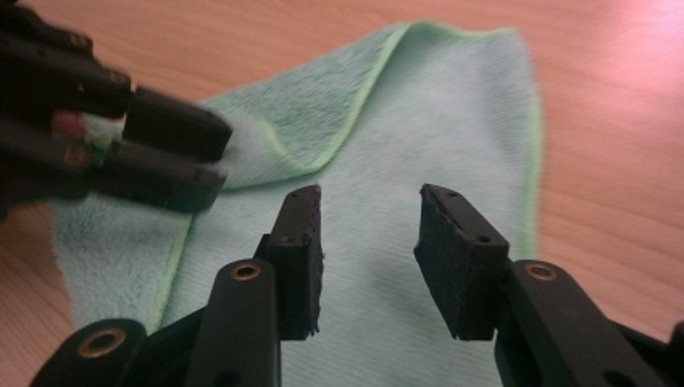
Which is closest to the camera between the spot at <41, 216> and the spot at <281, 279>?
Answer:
spot at <281, 279>
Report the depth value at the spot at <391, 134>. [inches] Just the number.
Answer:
7
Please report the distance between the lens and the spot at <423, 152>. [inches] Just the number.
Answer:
7
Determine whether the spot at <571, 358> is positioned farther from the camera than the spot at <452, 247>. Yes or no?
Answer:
No.
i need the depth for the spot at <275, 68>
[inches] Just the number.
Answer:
9
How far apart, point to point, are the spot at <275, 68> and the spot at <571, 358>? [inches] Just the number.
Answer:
9
